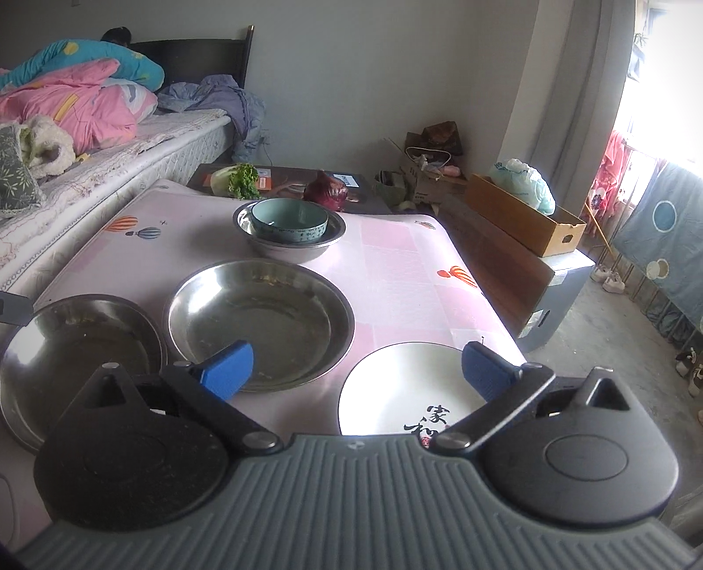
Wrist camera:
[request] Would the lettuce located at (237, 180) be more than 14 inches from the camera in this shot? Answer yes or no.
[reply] Yes.
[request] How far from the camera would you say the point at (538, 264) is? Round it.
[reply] 35 inches.
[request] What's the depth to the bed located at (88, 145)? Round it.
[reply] 24 inches.
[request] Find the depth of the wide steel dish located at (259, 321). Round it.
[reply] 14 inches.
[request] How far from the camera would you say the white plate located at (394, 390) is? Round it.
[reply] 12 inches.
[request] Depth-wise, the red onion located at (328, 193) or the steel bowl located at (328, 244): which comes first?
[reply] The steel bowl.
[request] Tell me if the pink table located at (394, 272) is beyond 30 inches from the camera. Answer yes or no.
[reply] No.
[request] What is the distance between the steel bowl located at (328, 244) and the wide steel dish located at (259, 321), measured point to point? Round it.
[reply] 6 inches.
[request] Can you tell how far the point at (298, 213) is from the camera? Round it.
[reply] 20 inches.
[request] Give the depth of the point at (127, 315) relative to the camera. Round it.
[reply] 11 inches.
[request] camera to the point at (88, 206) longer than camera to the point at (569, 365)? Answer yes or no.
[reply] No.
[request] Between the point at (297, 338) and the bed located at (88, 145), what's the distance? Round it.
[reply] 32 inches.
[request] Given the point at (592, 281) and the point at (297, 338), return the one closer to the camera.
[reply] The point at (297, 338).
